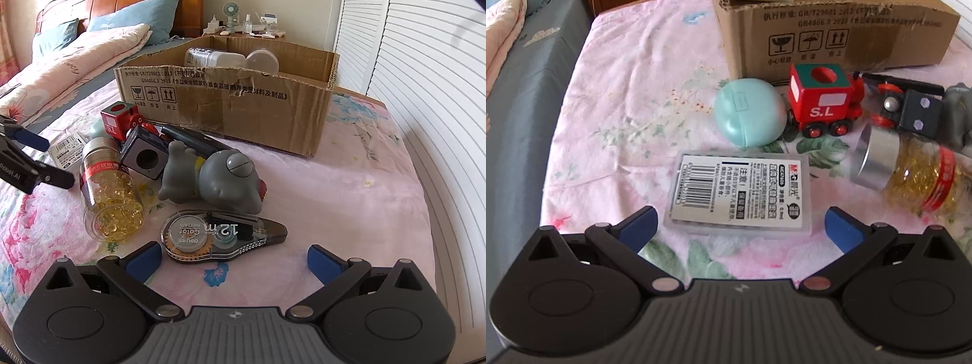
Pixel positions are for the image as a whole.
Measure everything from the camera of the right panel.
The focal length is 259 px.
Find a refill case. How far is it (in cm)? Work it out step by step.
Pixel: (743, 192)
Endpoints: (670, 190), (809, 196)
Span in pixels = √((809 − 670)² + (196 − 190)²) = 139 px
Actual span ≈ 8.6 cm
Depth = focal length × actual span ÷ span in pixels = 259 × 8.6 ÷ 139 = 16.0 cm
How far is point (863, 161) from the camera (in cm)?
13.3
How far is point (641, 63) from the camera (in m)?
0.243
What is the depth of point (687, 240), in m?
0.145
